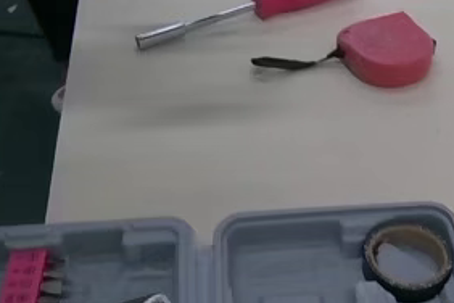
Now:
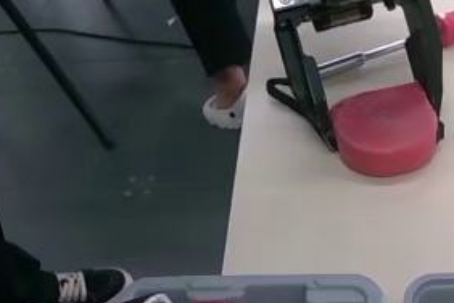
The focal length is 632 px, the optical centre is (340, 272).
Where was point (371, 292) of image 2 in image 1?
[182, 231]
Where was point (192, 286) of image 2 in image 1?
[9, 235]
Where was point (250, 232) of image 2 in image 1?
[72, 190]
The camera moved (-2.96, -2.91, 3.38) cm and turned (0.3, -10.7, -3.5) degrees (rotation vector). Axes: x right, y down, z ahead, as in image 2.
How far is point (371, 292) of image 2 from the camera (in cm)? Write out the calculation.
Match in image 1: (182, 231)
Lens distortion: small
Without the rotation = (182, 231) rotated by (-0.3, 10.7, 3.5) degrees = (306, 230)
Disparity in x = 306 − 371 = -65 px
Pixels from centre = 306 − 340 = -34 px
Depth = (focal length × move right − pixels from centre × move ahead) ÷ disparity = (632 × (-2.96) − (-34) × 3.38) ÷ (-65) = (-1870.72 − (-114.92)) ÷ (-65) = -1755.8 ÷ (-65) = 27.0 cm
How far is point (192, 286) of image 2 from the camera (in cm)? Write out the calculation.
Match in image 1: (9, 235)
Lens distortion: small
Without the rotation = (9, 235) rotated by (-0.3, 10.7, 3.5) degrees = (150, 226)
Disparity in y = 226 − 286 = -60 px
Pixels from centre = 226 − 272 = -46 px
Depth = (focal length × move down − pixels from centre × move ahead) ÷ disparity = (632 × (-2.91) − (-46) × 3.38) ÷ (-60) = (-1839.12 − (-155.48)) ÷ (-60) = -1683.64 ÷ (-60) = 28.1 cm
